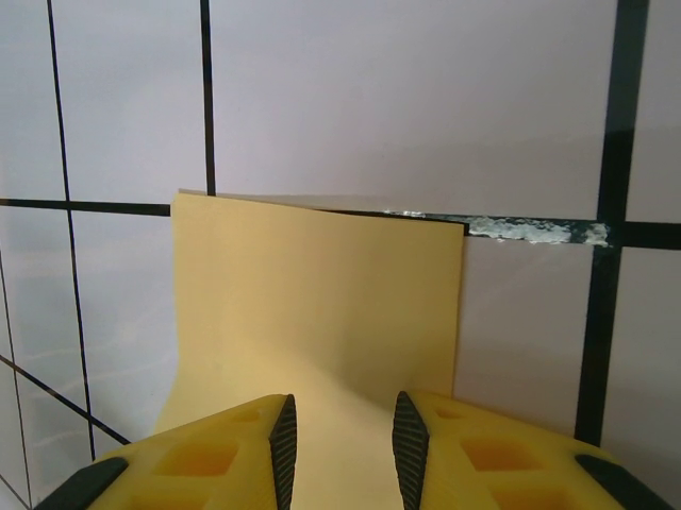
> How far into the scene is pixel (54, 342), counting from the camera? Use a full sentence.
Along the camera's viewing axis, pixel (54, 342) is 21.1 cm out.
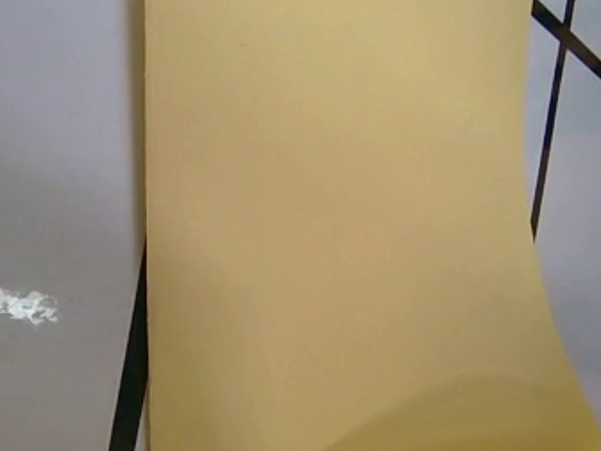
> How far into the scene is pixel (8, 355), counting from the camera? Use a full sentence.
Along the camera's viewing axis, pixel (8, 355) is 7.0 cm out.
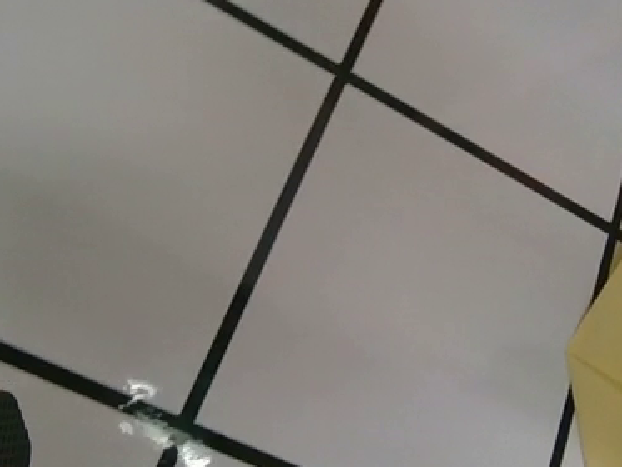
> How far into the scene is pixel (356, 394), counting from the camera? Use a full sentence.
Along the camera's viewing axis, pixel (356, 394) is 16.9 cm out.
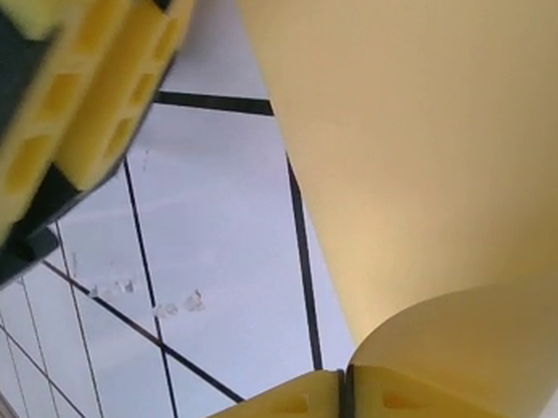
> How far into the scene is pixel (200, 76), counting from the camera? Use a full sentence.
Along the camera's viewing axis, pixel (200, 76) is 17.5 cm out.
